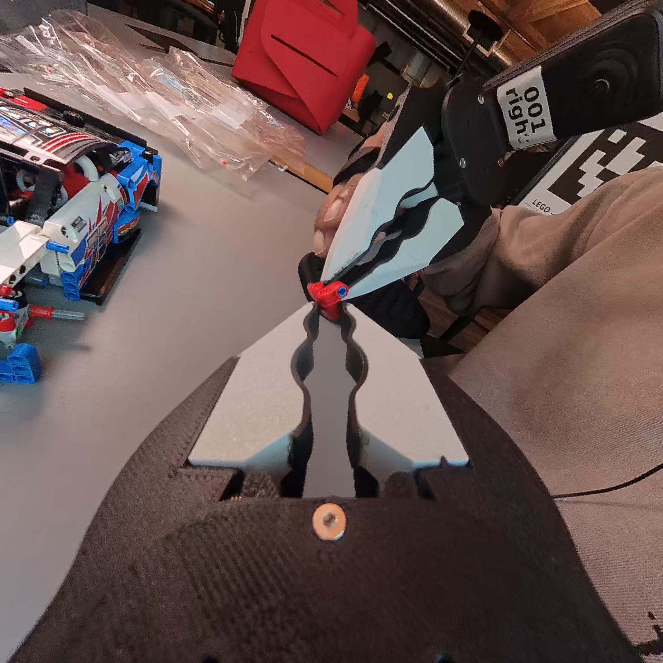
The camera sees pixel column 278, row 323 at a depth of 26cm.
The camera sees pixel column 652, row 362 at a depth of 16cm.
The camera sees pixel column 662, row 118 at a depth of 49cm.
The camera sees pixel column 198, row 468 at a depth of 6cm.
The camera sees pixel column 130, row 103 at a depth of 37cm.
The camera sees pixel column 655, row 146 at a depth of 50cm.
